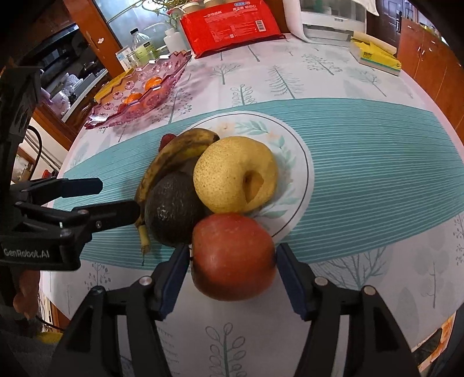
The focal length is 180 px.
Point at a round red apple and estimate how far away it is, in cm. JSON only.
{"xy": [234, 257], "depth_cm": 10.0}
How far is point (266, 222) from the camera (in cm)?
16.6
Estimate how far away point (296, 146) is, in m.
0.194
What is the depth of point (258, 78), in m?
0.276
